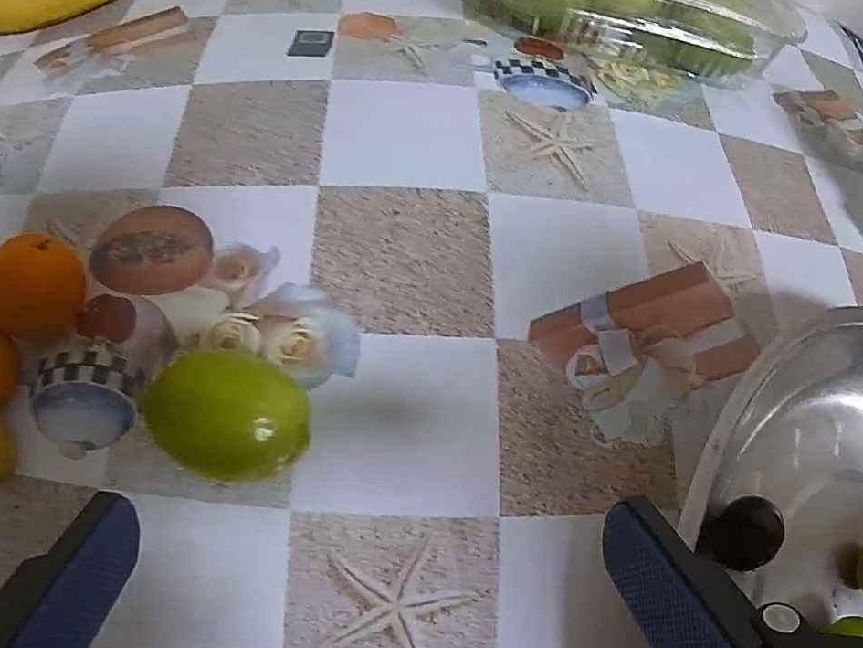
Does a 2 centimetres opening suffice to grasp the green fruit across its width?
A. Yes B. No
B
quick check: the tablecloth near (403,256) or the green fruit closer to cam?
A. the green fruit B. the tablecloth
A
